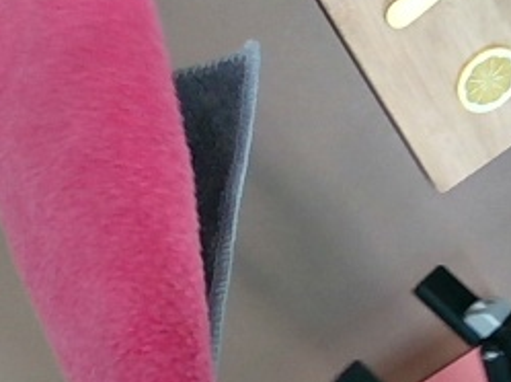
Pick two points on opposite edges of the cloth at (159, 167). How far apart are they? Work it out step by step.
True size ≈ 6.1 cm
Edge pixels: (4, 233), (252, 129)
Apparent size = √((252 − 4)² + (233 − 129)²) = 269 px
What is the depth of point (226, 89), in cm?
19.1
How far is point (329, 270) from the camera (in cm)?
78.9
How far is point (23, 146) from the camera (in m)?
0.168
